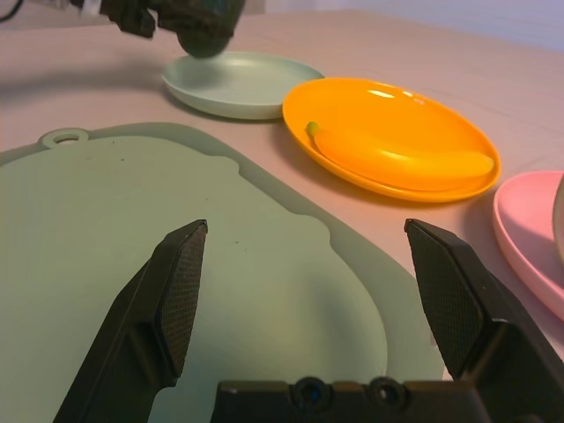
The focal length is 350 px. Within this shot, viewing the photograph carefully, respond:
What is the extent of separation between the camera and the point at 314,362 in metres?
0.157

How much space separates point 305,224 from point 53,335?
0.490ft

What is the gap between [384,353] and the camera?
0.164m

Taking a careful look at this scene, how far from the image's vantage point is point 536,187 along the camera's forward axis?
0.265 metres

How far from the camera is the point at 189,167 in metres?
0.268

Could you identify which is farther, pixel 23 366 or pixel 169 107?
pixel 169 107

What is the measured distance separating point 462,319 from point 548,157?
358 millimetres

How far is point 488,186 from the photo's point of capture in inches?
10.33

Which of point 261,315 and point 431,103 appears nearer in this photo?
point 261,315

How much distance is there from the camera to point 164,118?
1.099 ft

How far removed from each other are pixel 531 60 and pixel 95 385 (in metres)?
0.907

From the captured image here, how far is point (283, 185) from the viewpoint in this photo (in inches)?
10.41

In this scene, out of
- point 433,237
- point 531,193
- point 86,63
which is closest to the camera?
point 433,237

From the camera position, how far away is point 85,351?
0.493ft

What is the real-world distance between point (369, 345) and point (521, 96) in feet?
1.683

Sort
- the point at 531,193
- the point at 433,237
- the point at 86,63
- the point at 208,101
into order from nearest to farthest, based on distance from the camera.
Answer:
the point at 433,237, the point at 531,193, the point at 208,101, the point at 86,63

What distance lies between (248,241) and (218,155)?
105mm

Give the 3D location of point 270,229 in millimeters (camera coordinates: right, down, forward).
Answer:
(-4, 12, 224)

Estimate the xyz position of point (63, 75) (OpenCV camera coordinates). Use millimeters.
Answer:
(-247, -158, 399)

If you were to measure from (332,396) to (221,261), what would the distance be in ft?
0.471

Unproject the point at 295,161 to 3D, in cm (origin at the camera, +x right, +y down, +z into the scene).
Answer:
(1.6, -4.2, 29.6)

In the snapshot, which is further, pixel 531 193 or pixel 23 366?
pixel 531 193

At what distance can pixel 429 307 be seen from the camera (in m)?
0.108
